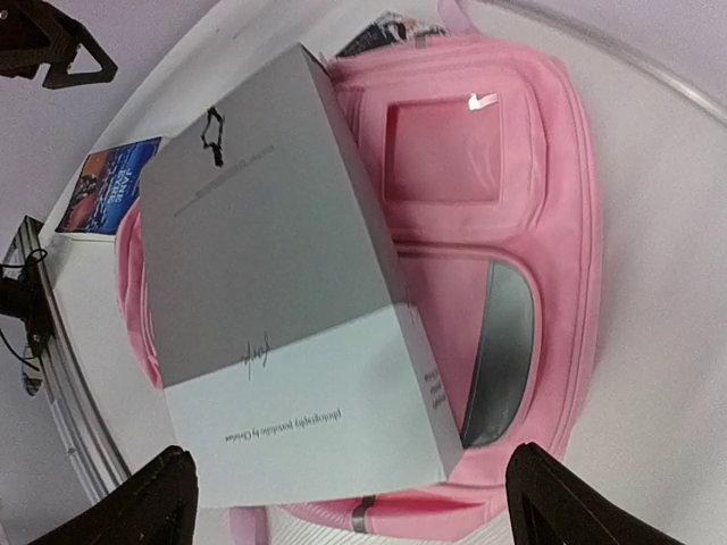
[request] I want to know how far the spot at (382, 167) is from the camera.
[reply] Approx. 24.3 centimeters
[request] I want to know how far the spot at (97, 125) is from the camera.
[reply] Approx. 58.4 centimeters
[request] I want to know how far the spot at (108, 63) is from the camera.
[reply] Approx. 25.3 centimeters
